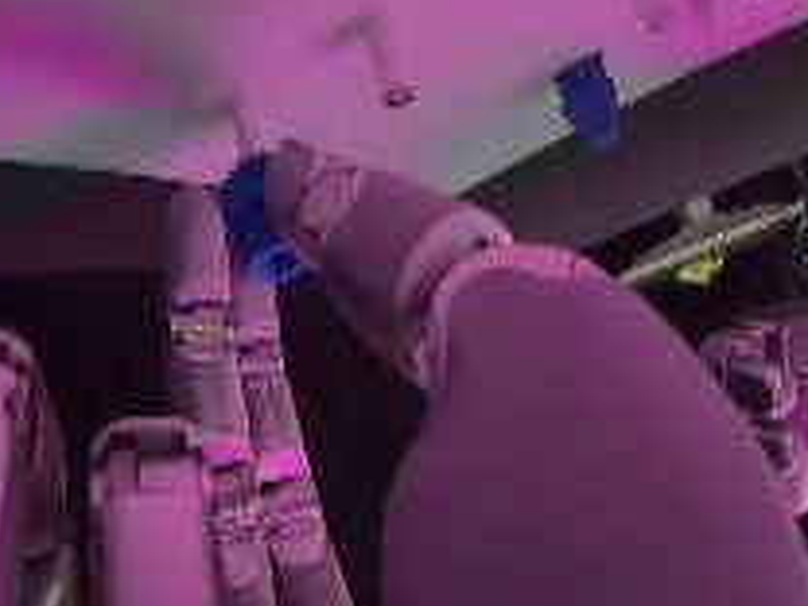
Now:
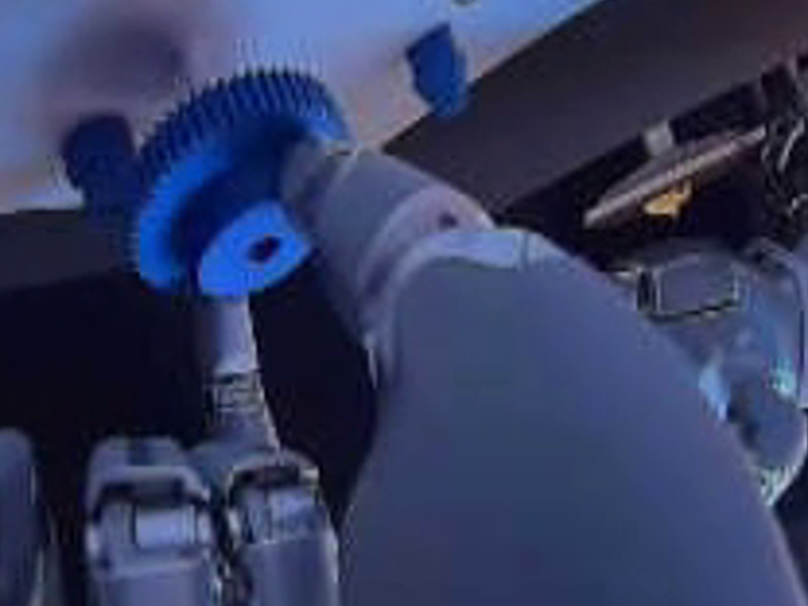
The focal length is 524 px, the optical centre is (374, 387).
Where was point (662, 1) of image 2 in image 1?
[774, 65]
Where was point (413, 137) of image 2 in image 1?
[522, 171]
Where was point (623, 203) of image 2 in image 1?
[658, 268]
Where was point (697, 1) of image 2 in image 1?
[801, 69]
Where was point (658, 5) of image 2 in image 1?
[770, 68]
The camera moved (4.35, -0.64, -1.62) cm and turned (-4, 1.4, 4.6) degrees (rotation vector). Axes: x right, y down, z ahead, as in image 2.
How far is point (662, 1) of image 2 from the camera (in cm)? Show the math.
Match in image 1: (774, 65)
Lens distortion: too large to triangulate
Depth ≈ 21.1 cm
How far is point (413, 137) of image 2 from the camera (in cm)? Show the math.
Match in image 1: (522, 171)
Lens distortion: too large to triangulate
Depth ≈ 28.0 cm
